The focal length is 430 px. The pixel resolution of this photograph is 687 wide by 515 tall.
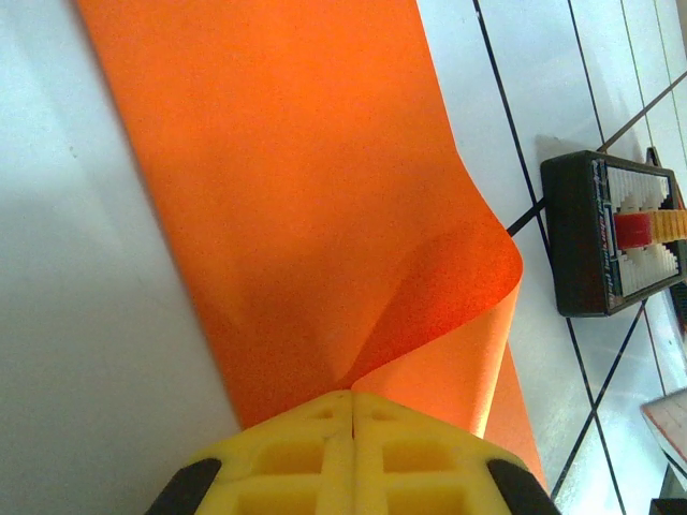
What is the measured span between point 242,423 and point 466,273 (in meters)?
0.077

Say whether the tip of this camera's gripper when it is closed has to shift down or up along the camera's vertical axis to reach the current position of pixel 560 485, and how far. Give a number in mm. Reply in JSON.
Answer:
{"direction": "down", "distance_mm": 57}

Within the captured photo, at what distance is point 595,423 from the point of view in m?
0.196

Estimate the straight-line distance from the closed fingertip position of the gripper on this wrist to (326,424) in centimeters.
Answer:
2.0

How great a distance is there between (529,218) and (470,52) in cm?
6.7

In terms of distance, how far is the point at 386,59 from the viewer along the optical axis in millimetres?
120

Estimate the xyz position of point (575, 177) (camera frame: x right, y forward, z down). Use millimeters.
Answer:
(95, 171, -34)

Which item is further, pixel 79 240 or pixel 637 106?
pixel 637 106

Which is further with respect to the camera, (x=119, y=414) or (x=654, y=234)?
(x=654, y=234)

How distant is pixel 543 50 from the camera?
0.632 ft

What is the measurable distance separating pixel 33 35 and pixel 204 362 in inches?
2.37

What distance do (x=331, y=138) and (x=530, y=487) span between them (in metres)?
0.082

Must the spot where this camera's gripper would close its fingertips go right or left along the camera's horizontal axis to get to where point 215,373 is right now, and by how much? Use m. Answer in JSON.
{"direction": "left", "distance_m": 0.025}

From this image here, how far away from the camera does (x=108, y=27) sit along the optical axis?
0.240 feet

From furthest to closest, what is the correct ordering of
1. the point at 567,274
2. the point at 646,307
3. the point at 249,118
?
the point at 646,307 > the point at 567,274 > the point at 249,118

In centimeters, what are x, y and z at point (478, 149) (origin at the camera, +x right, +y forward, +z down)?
(4.8, 14.9, -3.9)

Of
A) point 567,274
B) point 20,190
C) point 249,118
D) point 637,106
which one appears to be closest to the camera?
point 20,190

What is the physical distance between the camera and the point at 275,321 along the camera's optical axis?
0.089m

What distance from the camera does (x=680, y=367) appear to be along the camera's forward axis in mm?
303

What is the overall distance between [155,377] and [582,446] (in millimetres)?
188

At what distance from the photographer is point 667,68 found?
0.356 m

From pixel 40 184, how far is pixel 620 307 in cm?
20.1

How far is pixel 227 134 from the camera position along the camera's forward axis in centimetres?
8.6

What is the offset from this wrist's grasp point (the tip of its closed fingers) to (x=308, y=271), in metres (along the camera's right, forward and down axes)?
(-0.009, 0.002, -0.032)

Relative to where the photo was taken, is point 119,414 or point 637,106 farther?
point 637,106

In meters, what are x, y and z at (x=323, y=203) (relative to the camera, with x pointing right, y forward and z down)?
(-0.004, 0.100, -0.013)

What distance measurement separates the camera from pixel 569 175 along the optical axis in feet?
0.566
